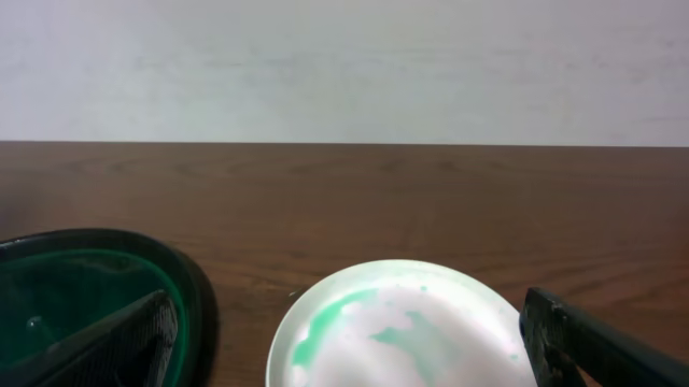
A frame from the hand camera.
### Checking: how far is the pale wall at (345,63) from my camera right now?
54.7 centimeters, roughly.

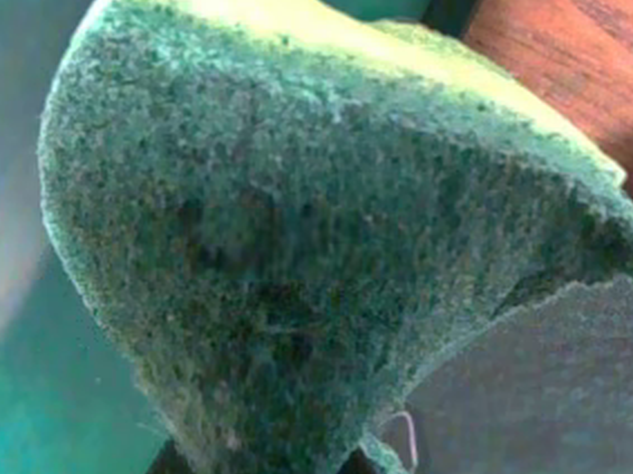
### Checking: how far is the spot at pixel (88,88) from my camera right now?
7.2 centimeters, roughly.

